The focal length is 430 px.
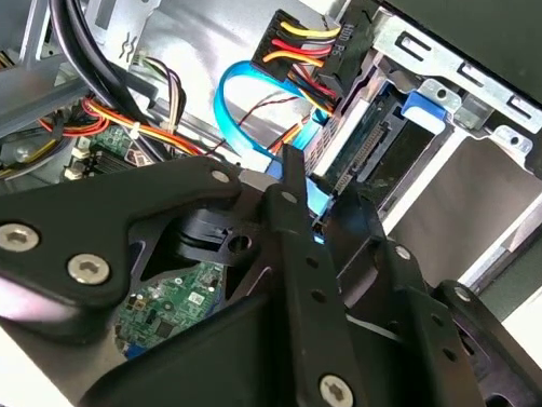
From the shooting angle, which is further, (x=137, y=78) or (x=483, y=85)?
(x=137, y=78)

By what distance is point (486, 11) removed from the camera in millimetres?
133

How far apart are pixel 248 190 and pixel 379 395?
0.201ft

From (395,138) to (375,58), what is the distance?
4.2 centimetres

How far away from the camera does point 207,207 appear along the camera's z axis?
106mm

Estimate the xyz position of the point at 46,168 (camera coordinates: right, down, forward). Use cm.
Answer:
(-18.8, -2.9, 36.3)

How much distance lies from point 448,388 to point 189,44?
29.6cm

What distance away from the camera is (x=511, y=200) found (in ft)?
0.643

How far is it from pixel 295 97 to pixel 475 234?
0.522 ft

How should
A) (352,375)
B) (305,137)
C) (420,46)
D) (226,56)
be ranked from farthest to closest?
(226,56) > (305,137) > (420,46) > (352,375)

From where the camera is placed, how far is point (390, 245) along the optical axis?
0.120 meters

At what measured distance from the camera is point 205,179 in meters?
0.107

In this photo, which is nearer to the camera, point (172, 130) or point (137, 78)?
point (172, 130)

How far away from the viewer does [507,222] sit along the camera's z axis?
183 millimetres

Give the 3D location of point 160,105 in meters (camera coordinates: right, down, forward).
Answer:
(-0.085, -0.075, 0.332)

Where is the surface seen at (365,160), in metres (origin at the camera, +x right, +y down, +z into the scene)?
(0.040, -0.018, 0.181)

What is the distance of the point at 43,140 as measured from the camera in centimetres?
34.1

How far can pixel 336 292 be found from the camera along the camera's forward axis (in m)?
0.087

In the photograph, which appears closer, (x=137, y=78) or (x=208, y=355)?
(x=208, y=355)

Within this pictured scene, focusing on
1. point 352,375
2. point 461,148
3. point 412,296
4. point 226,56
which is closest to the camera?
point 352,375

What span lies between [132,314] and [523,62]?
386 mm

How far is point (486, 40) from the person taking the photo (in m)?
0.136
